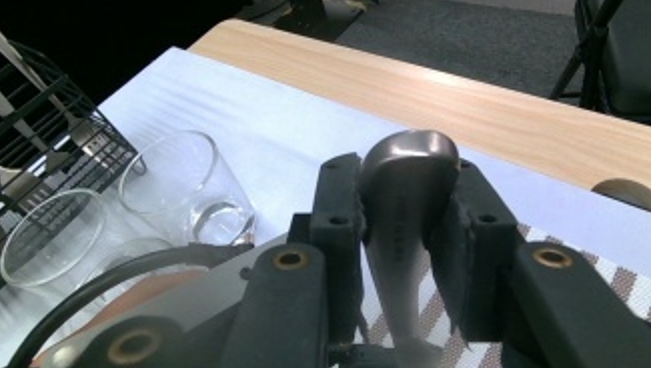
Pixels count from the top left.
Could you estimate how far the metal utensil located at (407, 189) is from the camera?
about 3.7 inches

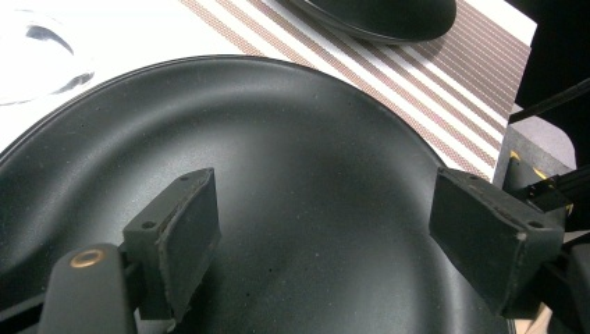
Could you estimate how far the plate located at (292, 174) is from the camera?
about 6.1 inches

